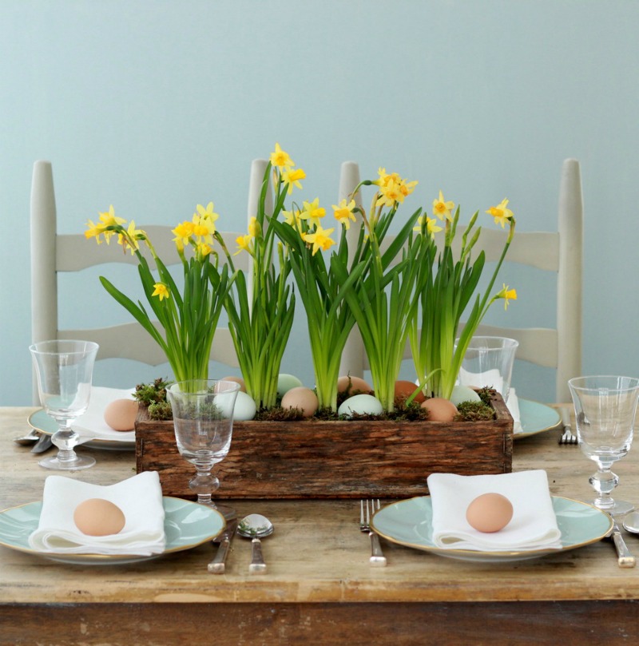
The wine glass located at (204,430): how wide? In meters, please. 0.07
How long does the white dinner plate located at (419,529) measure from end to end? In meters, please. 0.27
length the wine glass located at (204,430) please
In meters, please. 0.15
